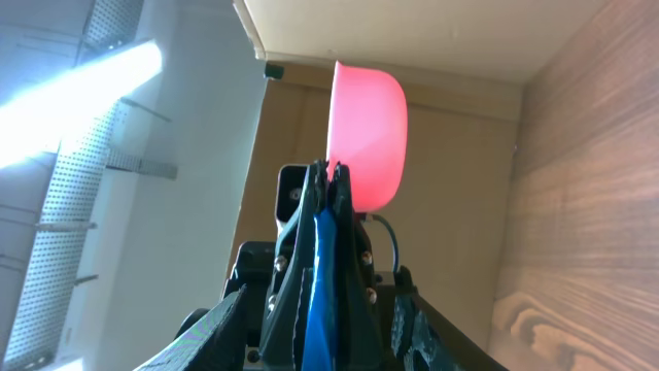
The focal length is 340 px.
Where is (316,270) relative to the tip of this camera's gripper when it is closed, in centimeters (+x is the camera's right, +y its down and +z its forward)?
(-0.3, -1.0, 0.3)

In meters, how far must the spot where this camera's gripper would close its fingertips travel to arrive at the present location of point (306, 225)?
0.027

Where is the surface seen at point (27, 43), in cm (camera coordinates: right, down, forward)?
(-146.2, -69.1, 162.1)

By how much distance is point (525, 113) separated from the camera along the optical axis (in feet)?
2.848

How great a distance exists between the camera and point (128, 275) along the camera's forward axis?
2117mm

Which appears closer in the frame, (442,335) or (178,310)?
(442,335)

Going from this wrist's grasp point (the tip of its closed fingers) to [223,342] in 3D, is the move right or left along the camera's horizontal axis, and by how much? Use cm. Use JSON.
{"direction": "left", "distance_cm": 2.3}

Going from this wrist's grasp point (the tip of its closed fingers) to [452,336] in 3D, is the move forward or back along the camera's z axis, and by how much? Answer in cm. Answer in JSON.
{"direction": "back", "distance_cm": 2.7}

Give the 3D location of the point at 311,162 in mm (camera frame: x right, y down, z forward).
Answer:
(-41, -64, 950)

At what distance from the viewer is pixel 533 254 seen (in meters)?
0.699

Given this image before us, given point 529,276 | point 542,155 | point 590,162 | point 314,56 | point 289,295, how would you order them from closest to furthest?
point 289,295
point 590,162
point 529,276
point 542,155
point 314,56

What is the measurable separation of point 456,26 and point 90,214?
6.591 feet

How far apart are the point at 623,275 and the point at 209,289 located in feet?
6.661

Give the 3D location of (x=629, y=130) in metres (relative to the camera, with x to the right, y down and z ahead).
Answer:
(0.453, -0.081, 0.493)

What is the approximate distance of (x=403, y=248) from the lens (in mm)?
894

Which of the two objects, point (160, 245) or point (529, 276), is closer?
point (529, 276)

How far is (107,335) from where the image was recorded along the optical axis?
209.7 centimetres

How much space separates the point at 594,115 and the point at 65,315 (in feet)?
7.999

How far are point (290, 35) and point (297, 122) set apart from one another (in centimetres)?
23.2

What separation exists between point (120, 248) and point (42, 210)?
2.065 ft

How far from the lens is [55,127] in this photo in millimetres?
1416

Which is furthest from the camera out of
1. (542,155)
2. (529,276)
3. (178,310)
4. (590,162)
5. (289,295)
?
(178,310)

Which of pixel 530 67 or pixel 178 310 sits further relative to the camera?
pixel 178 310

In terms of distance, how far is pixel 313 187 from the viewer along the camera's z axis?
0.112m

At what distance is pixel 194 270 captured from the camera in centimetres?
208.0

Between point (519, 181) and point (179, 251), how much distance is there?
194.1 centimetres

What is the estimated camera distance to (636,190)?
45.7cm
